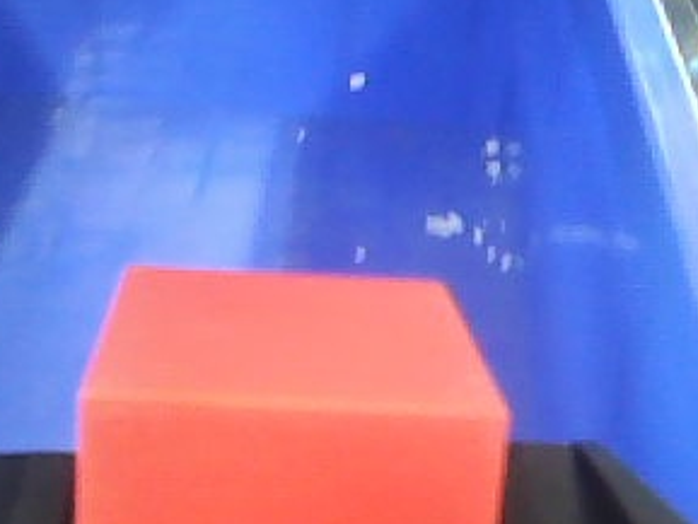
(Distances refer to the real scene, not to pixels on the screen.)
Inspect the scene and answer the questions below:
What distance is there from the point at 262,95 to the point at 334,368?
55.9 centimetres

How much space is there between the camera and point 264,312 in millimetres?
110

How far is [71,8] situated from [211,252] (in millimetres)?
170

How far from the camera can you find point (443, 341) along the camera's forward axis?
10.8 cm

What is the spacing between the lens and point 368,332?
0.108 m

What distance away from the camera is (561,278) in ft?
1.571

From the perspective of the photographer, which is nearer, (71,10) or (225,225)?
(225,225)

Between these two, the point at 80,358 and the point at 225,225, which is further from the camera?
the point at 225,225

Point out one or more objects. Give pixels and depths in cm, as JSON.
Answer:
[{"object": "red block", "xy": [291, 513], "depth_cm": 9.7}]

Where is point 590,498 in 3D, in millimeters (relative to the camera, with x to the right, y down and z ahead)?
(20, 20, 105)

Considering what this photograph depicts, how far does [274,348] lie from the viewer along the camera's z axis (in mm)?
102

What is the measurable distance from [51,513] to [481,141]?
554 mm

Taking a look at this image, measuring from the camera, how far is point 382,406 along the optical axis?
0.311ft

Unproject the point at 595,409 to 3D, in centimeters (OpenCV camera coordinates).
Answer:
(8.0, 4.8, 39.7)

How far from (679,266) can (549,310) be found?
0.650ft

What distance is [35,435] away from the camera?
0.462m

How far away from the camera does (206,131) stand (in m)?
0.637

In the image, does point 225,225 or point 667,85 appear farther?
point 225,225
